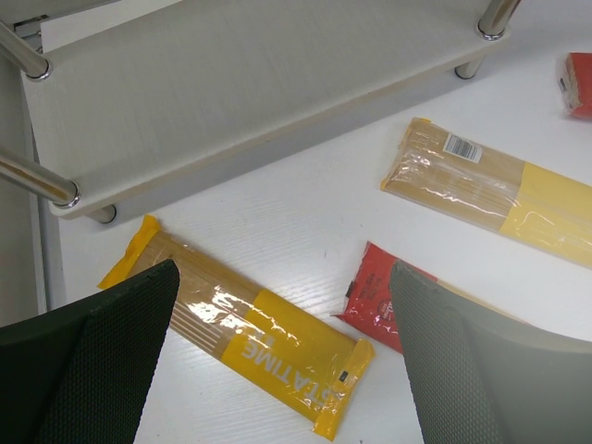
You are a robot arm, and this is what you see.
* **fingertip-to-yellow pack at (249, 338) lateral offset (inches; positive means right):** -1.6
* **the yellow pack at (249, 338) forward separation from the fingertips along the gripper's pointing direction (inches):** 2.2
